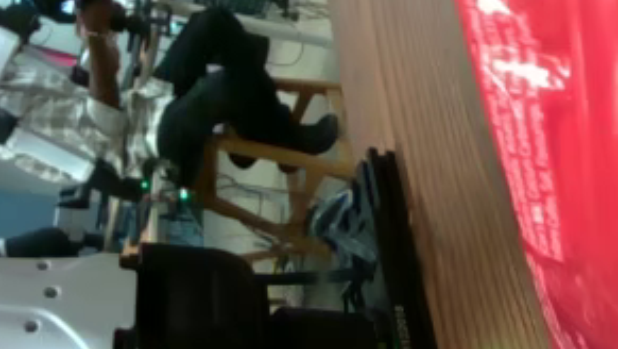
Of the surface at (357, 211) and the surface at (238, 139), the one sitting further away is the surface at (238, 139).
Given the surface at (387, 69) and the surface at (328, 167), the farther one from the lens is the surface at (328, 167).
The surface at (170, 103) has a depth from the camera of 208cm.
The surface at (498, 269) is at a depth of 35cm.
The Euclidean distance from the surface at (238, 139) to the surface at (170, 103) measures 23cm.
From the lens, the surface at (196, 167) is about 206cm away.
